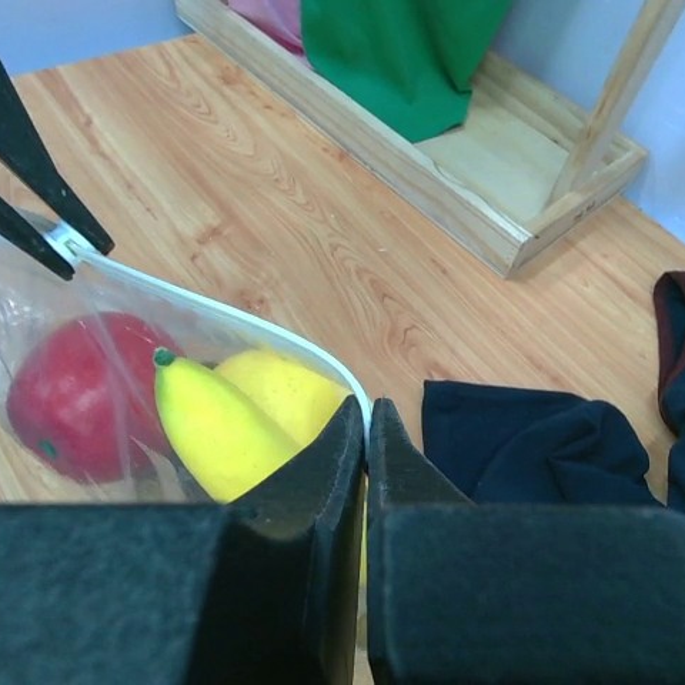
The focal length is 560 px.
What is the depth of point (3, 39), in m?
0.619
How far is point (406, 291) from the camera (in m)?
0.513
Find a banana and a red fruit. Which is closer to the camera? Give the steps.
Banana: at (219, 431), depth ≈ 18.2 cm
Red fruit: at (79, 407), depth ≈ 22.8 cm
Depths: 18.2 < 22.8
Answer: banana
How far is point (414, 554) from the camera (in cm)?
3.2
